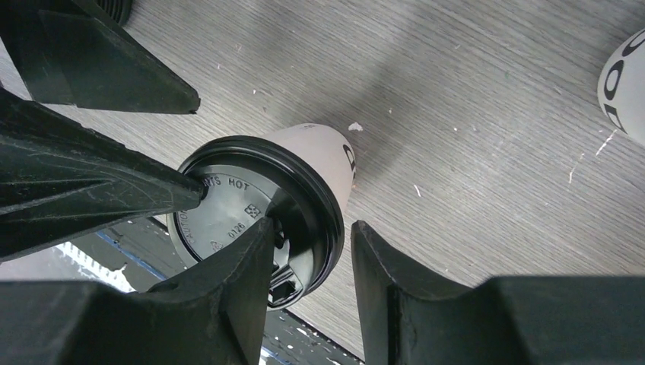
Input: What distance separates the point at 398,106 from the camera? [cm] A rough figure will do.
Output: 23 cm
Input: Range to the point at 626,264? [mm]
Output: 217 mm
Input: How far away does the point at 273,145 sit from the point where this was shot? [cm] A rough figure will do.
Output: 14 cm
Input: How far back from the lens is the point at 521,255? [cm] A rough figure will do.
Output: 24 cm
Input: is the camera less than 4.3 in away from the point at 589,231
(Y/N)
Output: N
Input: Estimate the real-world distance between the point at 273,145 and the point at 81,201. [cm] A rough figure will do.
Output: 8 cm
